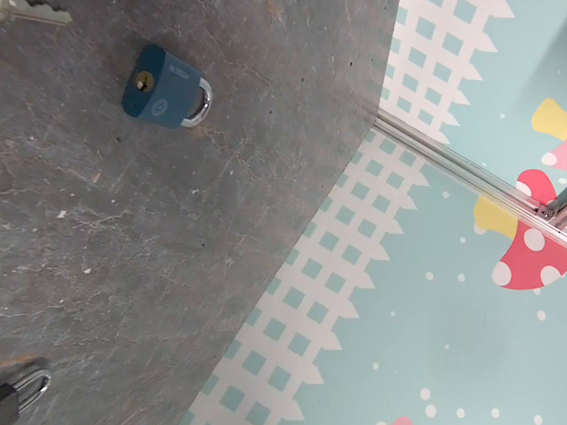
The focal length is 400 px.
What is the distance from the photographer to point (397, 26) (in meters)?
0.66

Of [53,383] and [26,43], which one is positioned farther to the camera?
[53,383]

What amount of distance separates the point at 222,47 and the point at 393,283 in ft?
1.81

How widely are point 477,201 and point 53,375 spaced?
735mm

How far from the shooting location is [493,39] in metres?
0.56

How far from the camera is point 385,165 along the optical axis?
83.3 centimetres

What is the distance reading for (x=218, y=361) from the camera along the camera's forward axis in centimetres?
66.8

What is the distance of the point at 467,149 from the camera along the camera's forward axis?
767 millimetres

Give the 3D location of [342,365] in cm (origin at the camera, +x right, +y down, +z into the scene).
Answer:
(10.6, 25.0, 69.0)

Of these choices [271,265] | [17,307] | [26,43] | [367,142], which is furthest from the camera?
[367,142]

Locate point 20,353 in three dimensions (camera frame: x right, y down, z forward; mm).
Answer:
(-147, 79, 283)

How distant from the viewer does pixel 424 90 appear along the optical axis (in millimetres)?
724

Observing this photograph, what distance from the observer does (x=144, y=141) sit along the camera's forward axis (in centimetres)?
28.0

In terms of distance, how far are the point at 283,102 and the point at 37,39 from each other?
241mm

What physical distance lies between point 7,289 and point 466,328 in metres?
0.66

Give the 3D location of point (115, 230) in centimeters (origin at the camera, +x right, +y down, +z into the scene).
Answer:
(-10.2, 1.2, 30.0)

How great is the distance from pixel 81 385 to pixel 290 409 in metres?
0.40

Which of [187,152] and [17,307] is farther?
[187,152]

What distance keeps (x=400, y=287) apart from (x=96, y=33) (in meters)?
0.63

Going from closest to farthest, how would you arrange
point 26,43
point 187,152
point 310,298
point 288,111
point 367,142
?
1. point 26,43
2. point 187,152
3. point 288,111
4. point 310,298
5. point 367,142

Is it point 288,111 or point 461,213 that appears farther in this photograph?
point 461,213

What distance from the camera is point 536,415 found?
2.004ft

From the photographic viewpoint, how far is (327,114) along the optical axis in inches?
21.13
